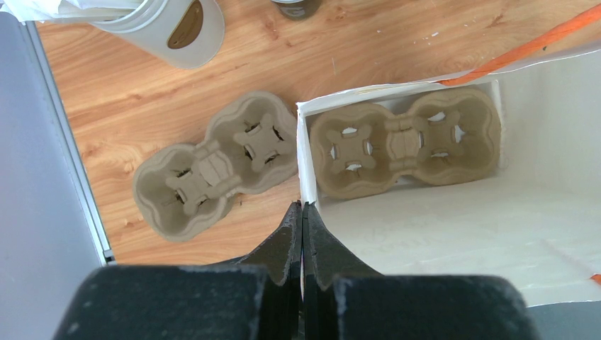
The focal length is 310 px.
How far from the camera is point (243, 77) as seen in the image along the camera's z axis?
0.412m

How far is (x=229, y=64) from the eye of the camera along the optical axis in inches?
16.23

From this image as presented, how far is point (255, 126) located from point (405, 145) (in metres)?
0.182

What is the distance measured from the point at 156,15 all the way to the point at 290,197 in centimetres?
25.5

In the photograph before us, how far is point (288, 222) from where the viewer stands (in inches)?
4.50

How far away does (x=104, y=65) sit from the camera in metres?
0.429

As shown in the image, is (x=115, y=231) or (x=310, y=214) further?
(x=115, y=231)

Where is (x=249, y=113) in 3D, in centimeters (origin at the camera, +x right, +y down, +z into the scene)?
(-6.5, -6.9, 35.5)

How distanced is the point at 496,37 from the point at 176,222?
0.458 m

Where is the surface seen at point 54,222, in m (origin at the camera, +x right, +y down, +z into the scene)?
(-0.375, 0.074, 0.451)

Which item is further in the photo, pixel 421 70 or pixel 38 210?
pixel 38 210

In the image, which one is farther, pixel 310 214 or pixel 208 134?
pixel 208 134

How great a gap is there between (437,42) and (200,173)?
343 mm

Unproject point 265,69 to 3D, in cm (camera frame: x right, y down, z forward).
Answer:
(-5.4, -13.8, 40.8)

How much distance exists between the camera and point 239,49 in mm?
409

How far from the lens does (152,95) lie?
42.6cm

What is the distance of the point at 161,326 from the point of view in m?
0.031

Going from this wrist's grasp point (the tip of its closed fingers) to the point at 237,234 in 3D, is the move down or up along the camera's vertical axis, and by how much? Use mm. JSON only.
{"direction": "down", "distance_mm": 69}

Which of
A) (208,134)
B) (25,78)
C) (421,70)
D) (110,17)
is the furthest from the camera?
(25,78)

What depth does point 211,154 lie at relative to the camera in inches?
13.70

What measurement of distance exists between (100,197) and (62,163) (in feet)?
0.358

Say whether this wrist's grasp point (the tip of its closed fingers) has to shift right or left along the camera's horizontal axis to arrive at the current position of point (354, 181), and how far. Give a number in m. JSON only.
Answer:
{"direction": "right", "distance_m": 0.054}

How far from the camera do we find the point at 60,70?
43.6 cm

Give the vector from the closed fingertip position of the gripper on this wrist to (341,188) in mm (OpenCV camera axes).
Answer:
(40, -1, 181)

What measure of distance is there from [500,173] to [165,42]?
373 mm

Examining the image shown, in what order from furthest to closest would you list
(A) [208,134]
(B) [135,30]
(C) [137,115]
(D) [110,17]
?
(C) [137,115], (A) [208,134], (B) [135,30], (D) [110,17]

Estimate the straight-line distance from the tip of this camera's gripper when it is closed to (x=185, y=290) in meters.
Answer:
0.117
